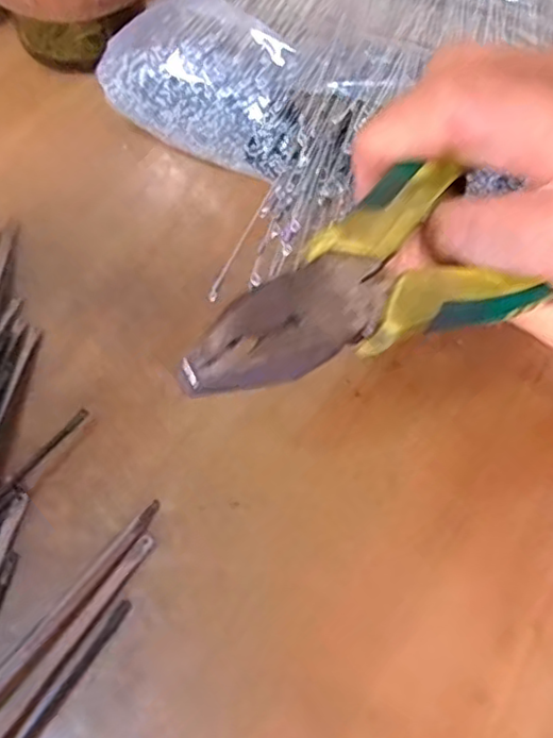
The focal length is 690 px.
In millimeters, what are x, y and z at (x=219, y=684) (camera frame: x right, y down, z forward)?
(-18, 99, 230)

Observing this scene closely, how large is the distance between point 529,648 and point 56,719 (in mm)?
154

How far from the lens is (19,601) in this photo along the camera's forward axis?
237 millimetres

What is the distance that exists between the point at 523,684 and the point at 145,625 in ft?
0.41

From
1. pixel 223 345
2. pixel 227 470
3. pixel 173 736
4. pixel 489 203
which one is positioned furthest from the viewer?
pixel 227 470

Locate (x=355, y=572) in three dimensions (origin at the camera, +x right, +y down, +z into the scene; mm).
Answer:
(27, 70, 248)

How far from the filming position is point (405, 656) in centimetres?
24.0

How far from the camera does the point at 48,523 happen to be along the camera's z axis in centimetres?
24.9

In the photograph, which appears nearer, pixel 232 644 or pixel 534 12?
pixel 232 644

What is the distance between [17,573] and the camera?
0.24 metres

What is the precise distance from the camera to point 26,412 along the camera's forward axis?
265mm

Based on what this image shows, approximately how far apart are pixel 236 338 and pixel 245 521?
123 millimetres

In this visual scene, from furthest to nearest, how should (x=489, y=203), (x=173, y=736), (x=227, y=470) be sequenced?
(x=227, y=470), (x=173, y=736), (x=489, y=203)

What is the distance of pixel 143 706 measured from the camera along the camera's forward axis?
0.23 meters

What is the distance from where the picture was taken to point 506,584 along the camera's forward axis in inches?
9.80

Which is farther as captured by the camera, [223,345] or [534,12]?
[534,12]

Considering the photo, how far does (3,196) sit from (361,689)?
0.25 meters

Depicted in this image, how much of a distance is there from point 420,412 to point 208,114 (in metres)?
0.15

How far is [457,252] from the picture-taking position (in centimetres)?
17.2

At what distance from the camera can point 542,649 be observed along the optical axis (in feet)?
0.79

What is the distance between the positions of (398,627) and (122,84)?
0.24m

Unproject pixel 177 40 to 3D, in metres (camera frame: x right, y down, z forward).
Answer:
(-0.039, -0.130, 0.263)
